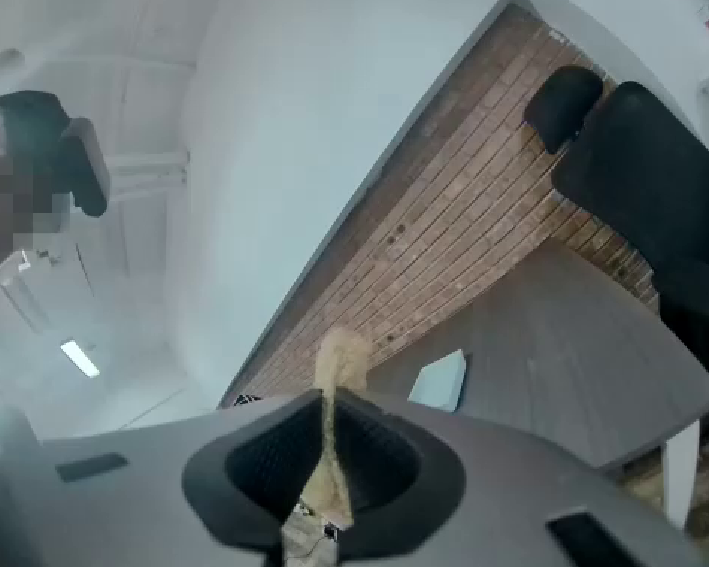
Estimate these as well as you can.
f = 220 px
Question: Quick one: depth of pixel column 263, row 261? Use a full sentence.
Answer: Pixel column 263, row 261 lies at roughly 125.0 centimetres from the camera.

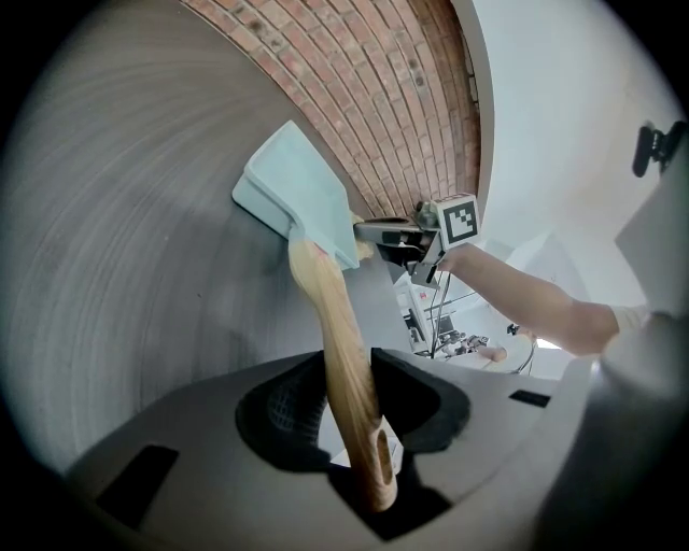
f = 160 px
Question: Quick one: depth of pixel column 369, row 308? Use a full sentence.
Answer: Pixel column 369, row 308 lies at roughly 30.3 centimetres from the camera.

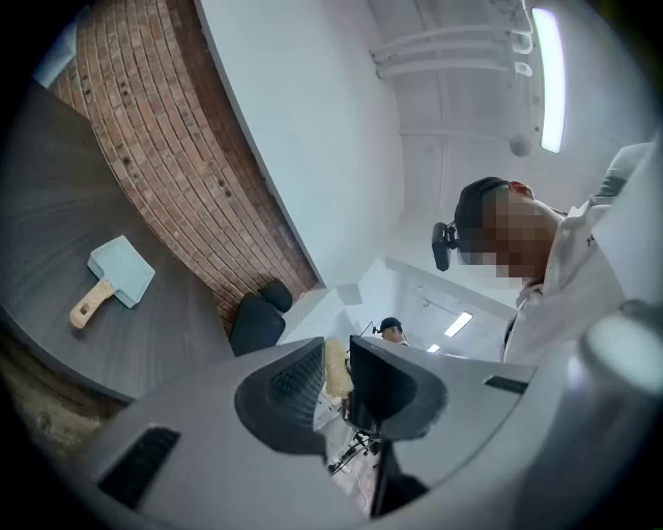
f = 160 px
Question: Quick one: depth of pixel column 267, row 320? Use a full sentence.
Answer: Pixel column 267, row 320 lies at roughly 108.8 centimetres from the camera.

